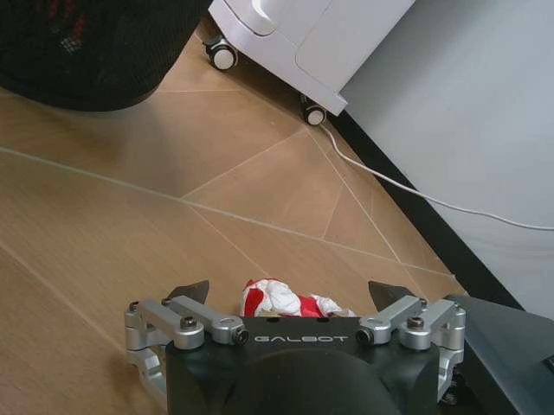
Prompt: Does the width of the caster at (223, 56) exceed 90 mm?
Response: nope

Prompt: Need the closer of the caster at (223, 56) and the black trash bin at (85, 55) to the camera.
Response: Pretty sure it's the black trash bin.

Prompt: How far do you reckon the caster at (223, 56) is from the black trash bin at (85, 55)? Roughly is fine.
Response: About 45 cm apart.

